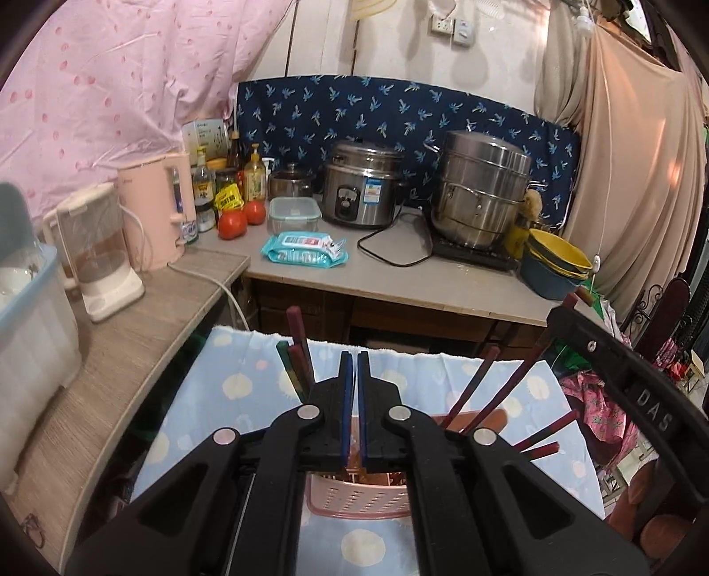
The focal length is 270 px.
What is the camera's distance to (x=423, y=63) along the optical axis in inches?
31.50

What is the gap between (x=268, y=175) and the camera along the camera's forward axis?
37.62 inches

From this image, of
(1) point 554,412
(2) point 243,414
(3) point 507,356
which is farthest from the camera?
(3) point 507,356

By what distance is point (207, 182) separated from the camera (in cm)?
74.2

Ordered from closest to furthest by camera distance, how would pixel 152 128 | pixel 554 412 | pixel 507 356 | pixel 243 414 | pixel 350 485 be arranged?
1. pixel 350 485
2. pixel 243 414
3. pixel 554 412
4. pixel 152 128
5. pixel 507 356

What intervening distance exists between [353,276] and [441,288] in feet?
0.694

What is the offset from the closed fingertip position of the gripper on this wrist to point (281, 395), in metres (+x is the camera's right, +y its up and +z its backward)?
(-0.105, -0.118, -0.226)

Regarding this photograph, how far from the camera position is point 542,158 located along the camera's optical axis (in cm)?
80.4

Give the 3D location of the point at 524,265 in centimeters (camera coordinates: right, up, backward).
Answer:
(51.8, 6.8, -71.6)

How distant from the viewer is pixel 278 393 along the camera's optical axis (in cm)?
35.7

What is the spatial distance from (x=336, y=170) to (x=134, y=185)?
0.553 meters

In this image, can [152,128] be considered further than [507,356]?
No

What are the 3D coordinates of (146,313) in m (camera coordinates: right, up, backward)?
(-0.375, -0.046, -0.384)

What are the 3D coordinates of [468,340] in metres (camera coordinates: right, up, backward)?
(0.348, -0.164, -0.777)

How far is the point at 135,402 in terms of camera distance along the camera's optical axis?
25.1 cm

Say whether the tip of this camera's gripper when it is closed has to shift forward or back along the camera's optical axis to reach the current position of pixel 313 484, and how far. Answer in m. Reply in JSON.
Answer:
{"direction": "forward", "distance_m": 0.044}

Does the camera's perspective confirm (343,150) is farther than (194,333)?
Yes

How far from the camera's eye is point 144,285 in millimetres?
443

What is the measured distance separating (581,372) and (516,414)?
26.76 inches

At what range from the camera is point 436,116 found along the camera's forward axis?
32.75 inches

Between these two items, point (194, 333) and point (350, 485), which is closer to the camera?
point (350, 485)

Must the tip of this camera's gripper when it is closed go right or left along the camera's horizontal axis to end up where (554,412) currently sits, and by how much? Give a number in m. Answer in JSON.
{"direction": "right", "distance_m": 0.374}

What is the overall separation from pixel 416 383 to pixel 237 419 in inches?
10.99

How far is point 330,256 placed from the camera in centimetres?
62.8

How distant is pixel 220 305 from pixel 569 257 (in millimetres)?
975

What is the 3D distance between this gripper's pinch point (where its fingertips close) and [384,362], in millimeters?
330

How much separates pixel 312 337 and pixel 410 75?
107.5cm
